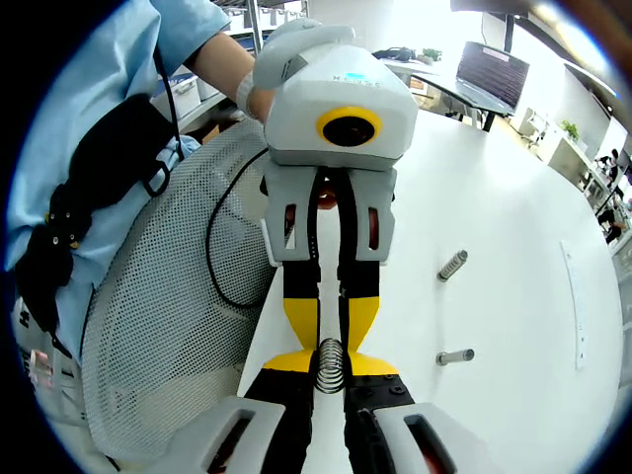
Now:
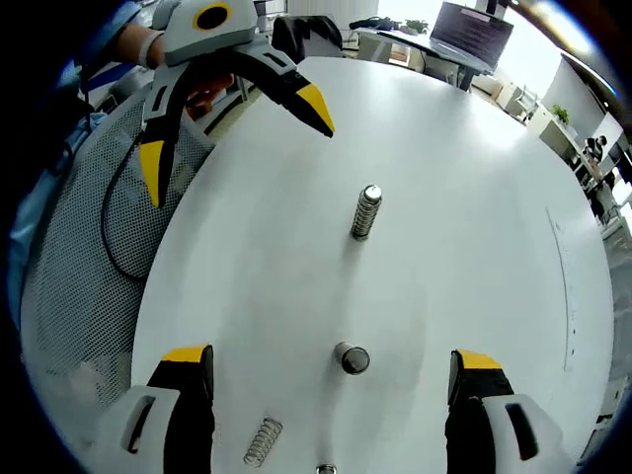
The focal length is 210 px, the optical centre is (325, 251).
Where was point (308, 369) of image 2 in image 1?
[419, 374]
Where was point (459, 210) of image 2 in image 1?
[498, 253]
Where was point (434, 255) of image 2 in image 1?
[486, 287]
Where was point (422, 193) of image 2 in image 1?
[474, 242]
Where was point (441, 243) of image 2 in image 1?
[489, 279]
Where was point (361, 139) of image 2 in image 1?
[428, 198]
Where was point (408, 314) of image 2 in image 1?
[474, 329]
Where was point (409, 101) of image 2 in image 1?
[450, 153]
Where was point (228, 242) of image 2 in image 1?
hidden
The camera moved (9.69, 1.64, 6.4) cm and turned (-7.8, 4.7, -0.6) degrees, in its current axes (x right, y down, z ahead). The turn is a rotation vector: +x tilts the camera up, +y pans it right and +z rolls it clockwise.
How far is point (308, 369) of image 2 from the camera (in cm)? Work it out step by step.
Match in image 1: (419, 374)
Lens distortion: too large to triangulate
Estimated depth ≈ 14.0 cm
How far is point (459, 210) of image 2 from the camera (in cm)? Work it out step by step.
Match in image 1: (498, 253)
Lens distortion: too large to triangulate
Estimated depth ≈ 19.9 cm
